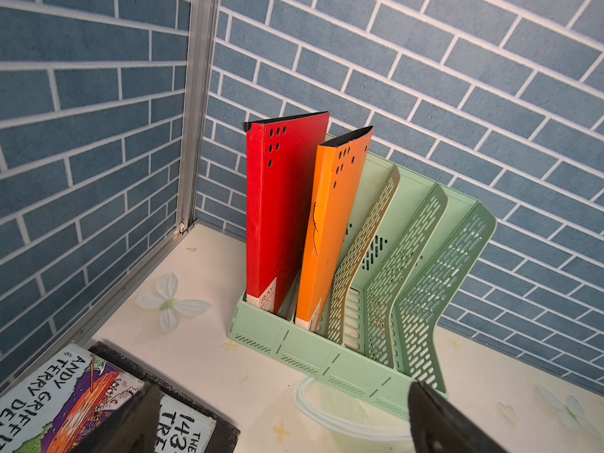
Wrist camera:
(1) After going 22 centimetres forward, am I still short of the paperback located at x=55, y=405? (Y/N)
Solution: N
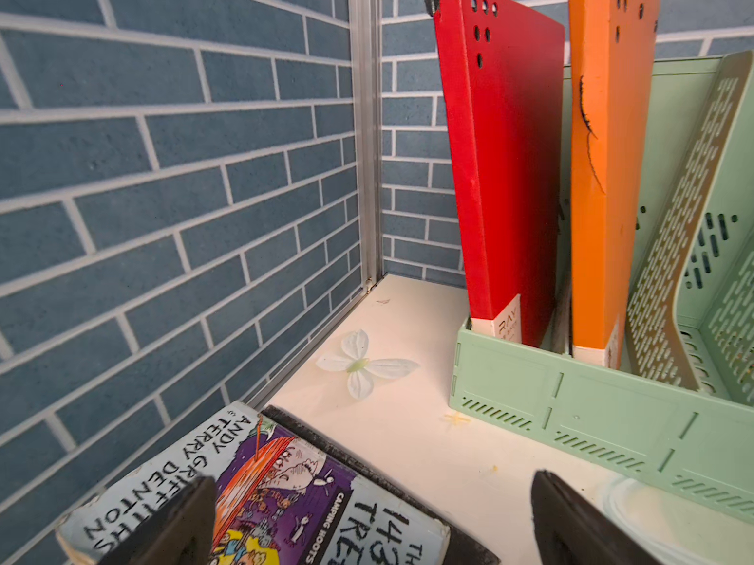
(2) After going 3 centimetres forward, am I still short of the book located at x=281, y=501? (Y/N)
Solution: Y
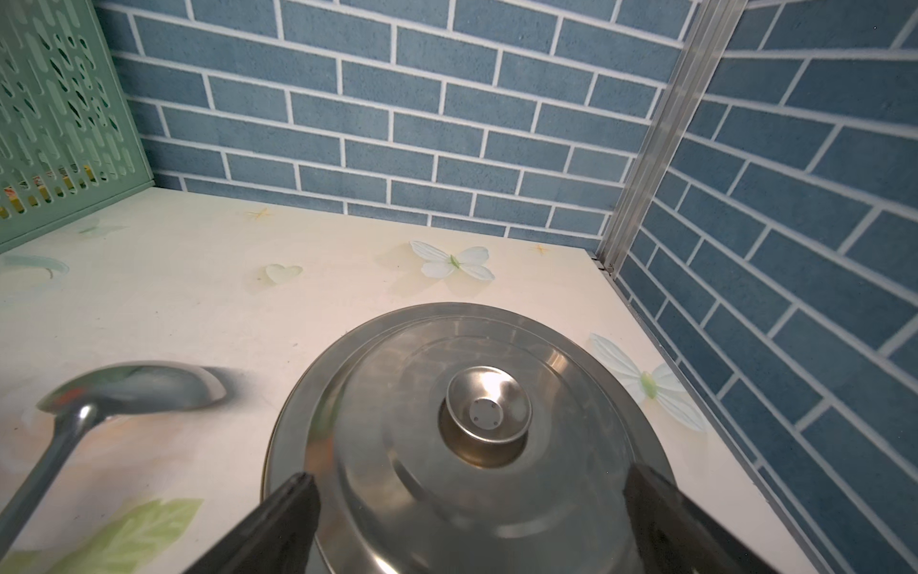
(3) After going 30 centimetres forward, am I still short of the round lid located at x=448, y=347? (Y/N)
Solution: N
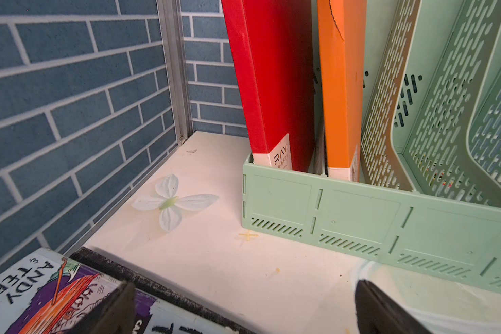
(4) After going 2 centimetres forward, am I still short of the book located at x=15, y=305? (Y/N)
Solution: Y
